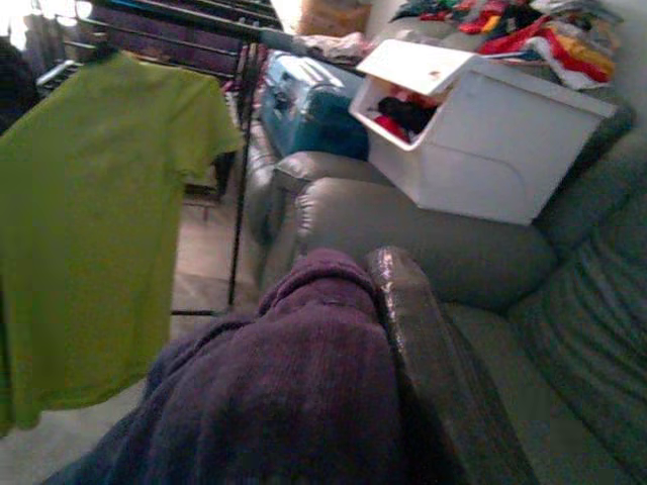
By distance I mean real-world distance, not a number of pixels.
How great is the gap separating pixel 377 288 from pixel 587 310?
2.578ft

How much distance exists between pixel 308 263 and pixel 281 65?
1.271 meters

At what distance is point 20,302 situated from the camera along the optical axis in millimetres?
502

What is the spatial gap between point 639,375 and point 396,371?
30.36 inches

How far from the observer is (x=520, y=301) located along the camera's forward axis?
33.29 inches

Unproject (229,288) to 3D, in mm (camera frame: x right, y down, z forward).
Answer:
(-260, 147, 1155)

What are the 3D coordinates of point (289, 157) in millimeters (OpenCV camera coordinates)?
(-76, -185, 958)

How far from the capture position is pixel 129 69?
52.6 centimetres

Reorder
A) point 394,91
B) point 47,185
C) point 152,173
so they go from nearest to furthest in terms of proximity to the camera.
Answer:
1. point 47,185
2. point 152,173
3. point 394,91

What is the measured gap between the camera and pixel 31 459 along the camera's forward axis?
77.0 cm

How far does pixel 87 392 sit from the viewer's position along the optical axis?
26.31 inches

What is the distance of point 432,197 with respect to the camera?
2.634ft

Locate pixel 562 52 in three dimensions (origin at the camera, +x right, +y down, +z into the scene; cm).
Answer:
(59.4, -45.5, 100.6)

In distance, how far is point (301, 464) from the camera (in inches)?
2.42

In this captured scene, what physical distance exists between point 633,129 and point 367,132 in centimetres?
59.4

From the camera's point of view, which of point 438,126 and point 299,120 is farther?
point 299,120

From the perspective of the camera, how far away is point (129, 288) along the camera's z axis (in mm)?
664

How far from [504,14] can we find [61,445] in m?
1.550

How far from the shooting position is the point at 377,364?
0.060m

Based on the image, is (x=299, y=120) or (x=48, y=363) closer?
(x=48, y=363)

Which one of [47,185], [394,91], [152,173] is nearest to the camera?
[47,185]

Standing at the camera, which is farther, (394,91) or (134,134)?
(394,91)

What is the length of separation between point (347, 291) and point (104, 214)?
22.81 inches
